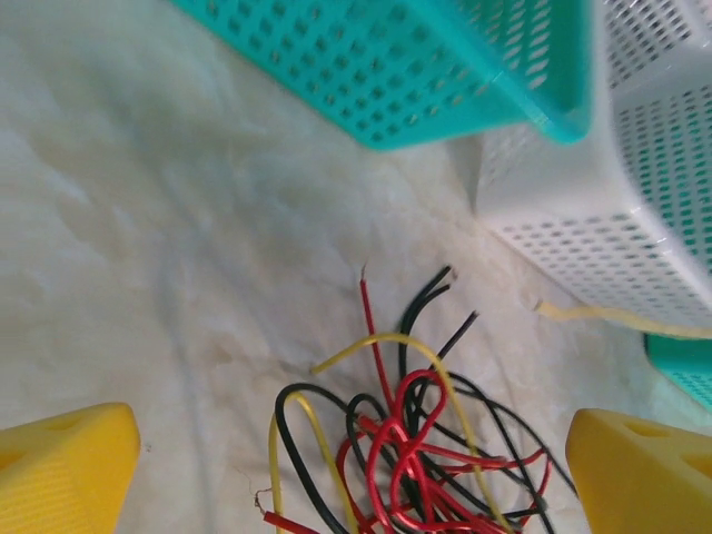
- L/R offset from the fingertips to the teal basket at (414, 71): 25 mm right.
- jaws-to-white basket at (609, 211) translation: 124 mm right; 5 mm up; 133 mm forward.
- the teal basket at (414, 71) vertical displacement from TCP boresight, wrist camera: 67 mm up.
- the teal basket at (414, 71) ahead of fingertips along the approach axis: 124 mm.
